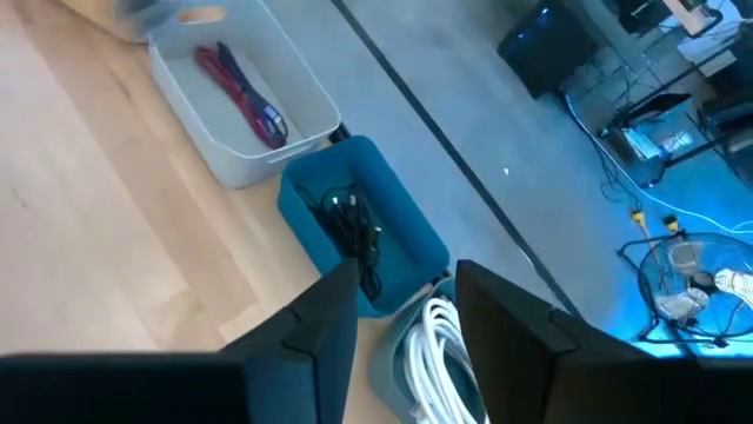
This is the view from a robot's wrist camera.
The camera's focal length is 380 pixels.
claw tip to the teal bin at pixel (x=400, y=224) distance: 0.370 m
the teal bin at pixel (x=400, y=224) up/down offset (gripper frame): 0.129 m down
